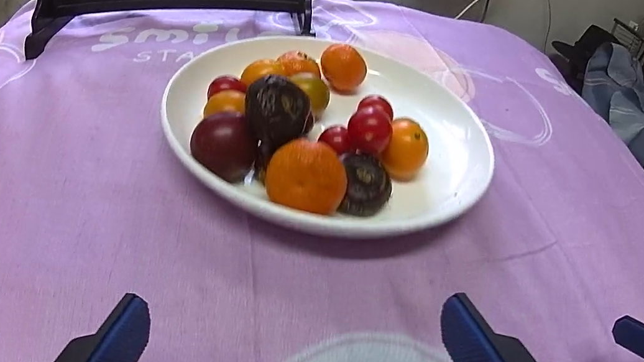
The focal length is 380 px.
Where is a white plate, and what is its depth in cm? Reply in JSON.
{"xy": [456, 174], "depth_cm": 27.2}
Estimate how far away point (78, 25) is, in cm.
42.6
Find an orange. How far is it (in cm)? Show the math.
Pixel: (304, 176)
Endpoints: (268, 165), (347, 185)
Apparent size = sqrt((347 - 268)^2 + (185 - 165)^2) = 81 px
True size: about 4.3 cm
Depth = focal length * true size / apparent size = 380 * 4.3 / 81 = 20.2 cm
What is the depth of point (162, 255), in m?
0.205
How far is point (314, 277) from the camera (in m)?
0.208
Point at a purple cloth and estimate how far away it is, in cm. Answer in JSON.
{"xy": [28, 193], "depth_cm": 21.8}
